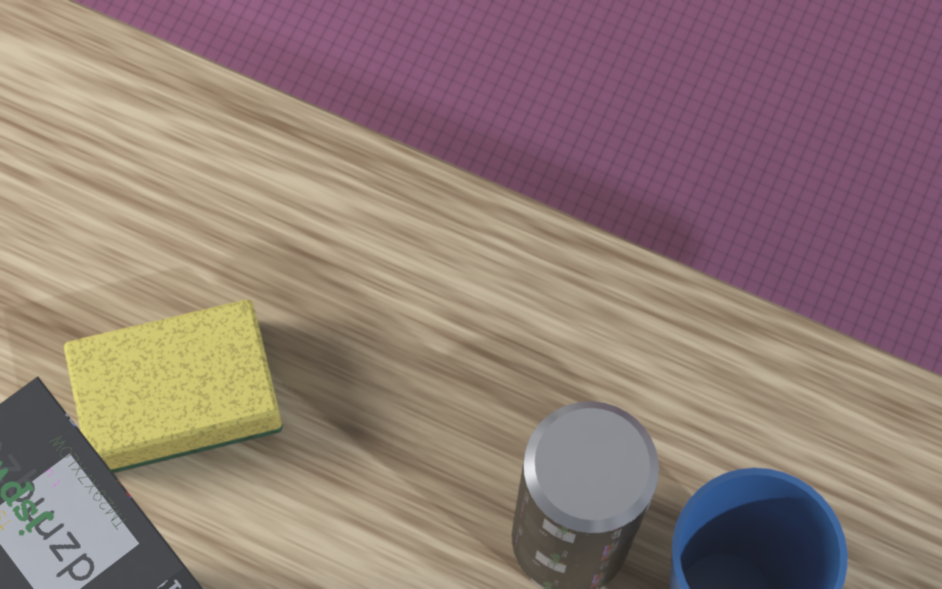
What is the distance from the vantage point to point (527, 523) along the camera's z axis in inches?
32.16

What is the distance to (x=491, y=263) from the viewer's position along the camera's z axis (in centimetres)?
94.6

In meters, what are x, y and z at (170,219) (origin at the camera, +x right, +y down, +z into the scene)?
(-0.143, -0.036, 0.951)

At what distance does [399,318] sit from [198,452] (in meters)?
0.112

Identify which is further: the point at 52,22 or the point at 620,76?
the point at 620,76

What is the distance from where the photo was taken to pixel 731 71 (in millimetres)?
1864

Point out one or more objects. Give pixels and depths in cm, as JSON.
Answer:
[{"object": "can", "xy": [582, 495], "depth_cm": 77.2}]

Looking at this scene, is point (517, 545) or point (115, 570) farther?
point (517, 545)

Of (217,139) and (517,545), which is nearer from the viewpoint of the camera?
(517,545)

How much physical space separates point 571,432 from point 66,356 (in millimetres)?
250

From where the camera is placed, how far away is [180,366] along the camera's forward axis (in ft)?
2.929

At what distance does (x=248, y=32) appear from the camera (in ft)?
6.131

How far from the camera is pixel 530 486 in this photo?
30.54 inches

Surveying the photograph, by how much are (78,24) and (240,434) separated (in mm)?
231

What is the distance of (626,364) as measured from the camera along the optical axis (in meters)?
0.931

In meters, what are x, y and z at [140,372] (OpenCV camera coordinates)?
(-0.148, 0.035, 0.891)

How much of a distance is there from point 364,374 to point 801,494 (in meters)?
0.223

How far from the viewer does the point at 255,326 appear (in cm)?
90.1
